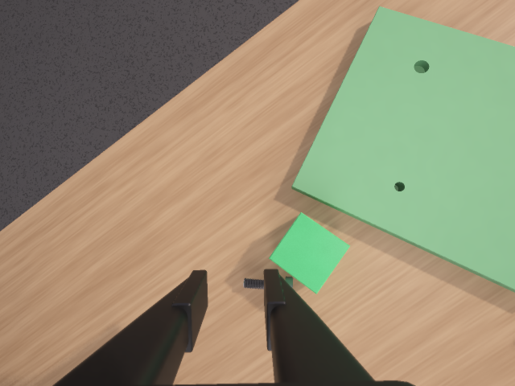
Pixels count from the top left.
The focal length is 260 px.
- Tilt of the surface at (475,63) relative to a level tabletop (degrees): 0
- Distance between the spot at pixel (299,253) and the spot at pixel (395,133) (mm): 117
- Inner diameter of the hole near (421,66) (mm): 11
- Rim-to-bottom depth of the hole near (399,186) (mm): 13
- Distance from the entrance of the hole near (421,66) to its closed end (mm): 7
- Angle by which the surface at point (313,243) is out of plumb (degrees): 90
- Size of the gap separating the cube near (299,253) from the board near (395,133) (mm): 16
